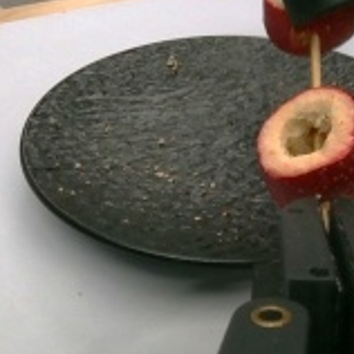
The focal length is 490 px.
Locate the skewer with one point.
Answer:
[314, 59]

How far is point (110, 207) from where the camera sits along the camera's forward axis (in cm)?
21.2

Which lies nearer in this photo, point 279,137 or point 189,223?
point 279,137

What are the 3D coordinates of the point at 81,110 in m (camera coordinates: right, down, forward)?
(-0.048, -0.034, 0.273)

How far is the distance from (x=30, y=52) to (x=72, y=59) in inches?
1.30

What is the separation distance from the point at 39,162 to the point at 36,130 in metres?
0.027

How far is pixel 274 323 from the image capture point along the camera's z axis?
0.068m

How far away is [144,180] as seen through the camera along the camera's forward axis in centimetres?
23.5

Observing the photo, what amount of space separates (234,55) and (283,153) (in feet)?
0.630

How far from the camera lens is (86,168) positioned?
9.27 inches

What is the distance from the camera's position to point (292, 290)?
0.076 meters

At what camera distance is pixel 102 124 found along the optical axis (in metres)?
0.269

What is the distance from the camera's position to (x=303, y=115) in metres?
0.149

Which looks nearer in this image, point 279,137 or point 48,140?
point 279,137

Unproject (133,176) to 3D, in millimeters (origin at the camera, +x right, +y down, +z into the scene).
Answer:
(-19, 0, 237)

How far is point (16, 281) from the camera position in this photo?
0.206m

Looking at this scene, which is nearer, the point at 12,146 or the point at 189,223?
the point at 189,223

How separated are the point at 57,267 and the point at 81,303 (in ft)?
0.076
